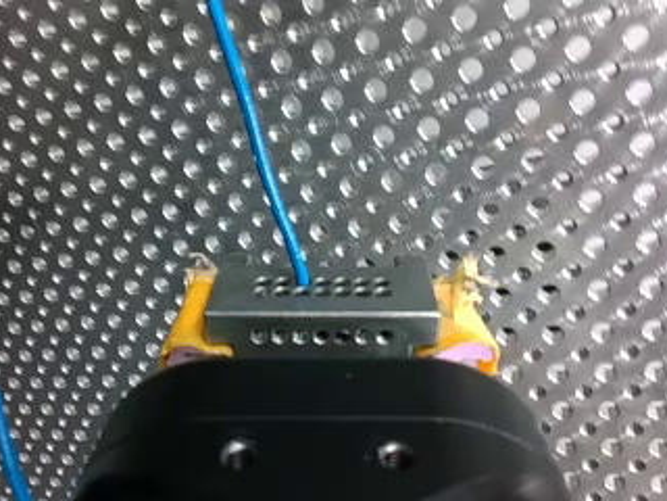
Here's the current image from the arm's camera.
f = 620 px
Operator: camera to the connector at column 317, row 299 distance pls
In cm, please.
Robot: 11.2
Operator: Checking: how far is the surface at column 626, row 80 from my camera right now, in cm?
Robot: 23.9
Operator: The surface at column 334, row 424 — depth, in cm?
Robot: 7.8
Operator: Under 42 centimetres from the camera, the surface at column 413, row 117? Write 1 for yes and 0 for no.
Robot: 1
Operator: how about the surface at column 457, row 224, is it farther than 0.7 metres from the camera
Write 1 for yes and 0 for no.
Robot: 0
